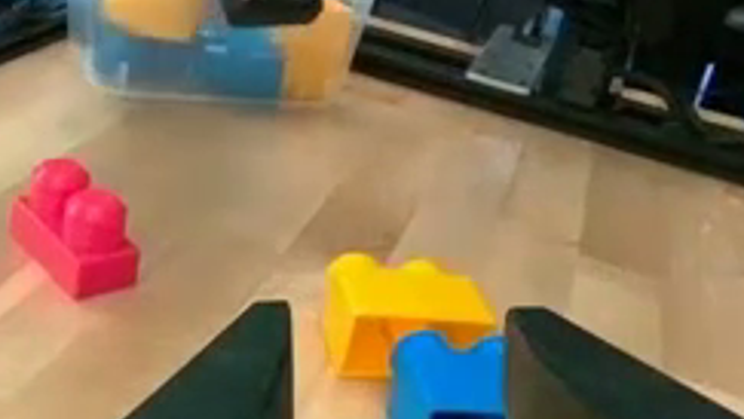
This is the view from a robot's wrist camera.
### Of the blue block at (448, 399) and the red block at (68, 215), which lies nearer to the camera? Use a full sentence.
For the blue block at (448, 399) versus the red block at (68, 215), closer to the camera is the blue block.

